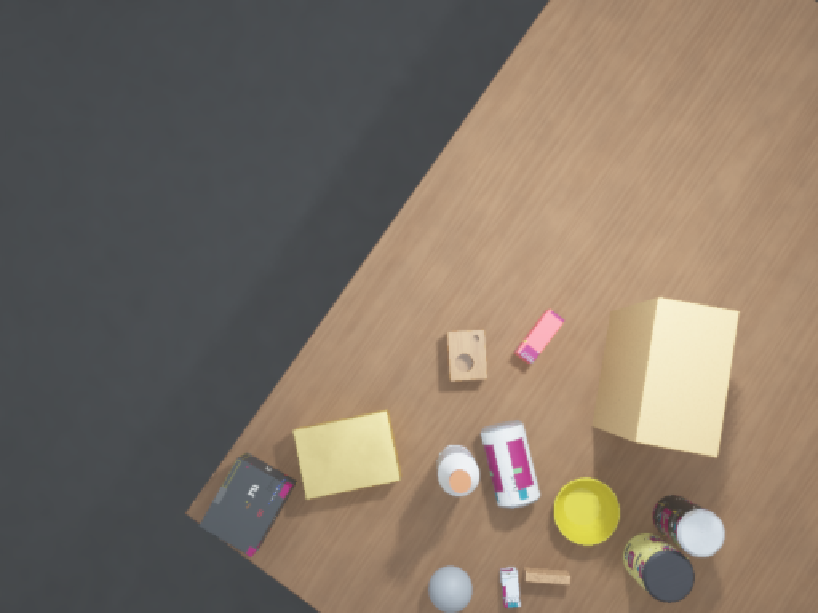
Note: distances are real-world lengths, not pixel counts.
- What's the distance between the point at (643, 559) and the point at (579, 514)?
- ~12.4 cm.
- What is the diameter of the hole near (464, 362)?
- ~2.9 cm.
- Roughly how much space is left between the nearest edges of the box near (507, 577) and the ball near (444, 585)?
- ~4.7 cm.
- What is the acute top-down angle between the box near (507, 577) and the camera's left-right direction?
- ~85 degrees.
